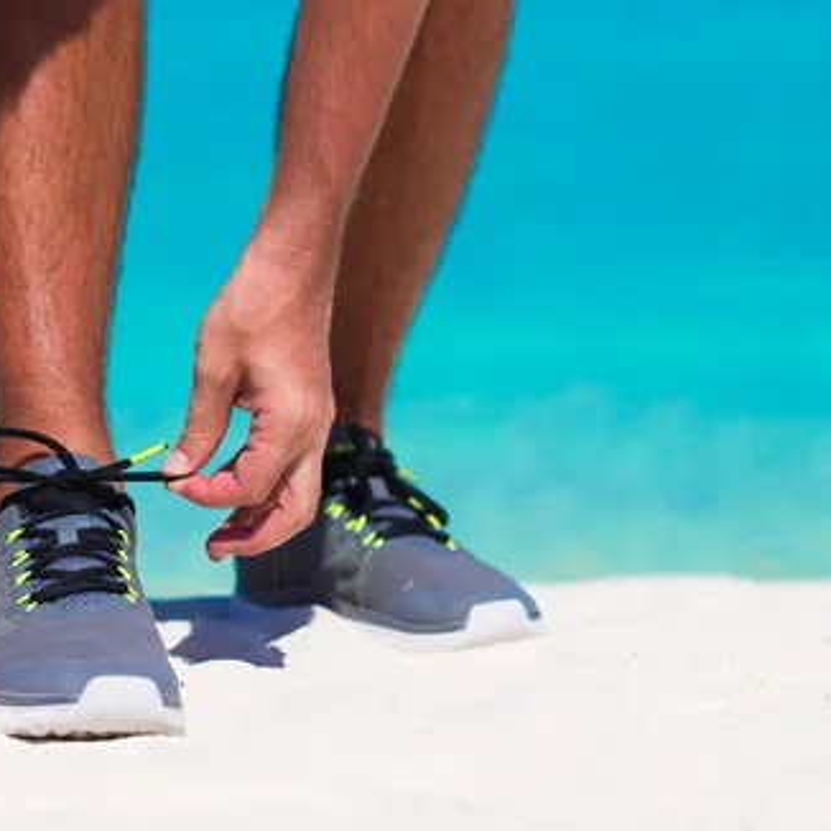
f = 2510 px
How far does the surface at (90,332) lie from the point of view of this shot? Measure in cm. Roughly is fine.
129 cm
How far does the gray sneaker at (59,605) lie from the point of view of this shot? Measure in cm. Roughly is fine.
118 cm
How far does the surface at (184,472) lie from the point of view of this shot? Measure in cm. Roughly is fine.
119 cm
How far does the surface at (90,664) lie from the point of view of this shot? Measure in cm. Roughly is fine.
113 cm
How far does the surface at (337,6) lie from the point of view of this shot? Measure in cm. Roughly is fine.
122 cm
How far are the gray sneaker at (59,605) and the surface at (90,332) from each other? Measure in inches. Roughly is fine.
7 in
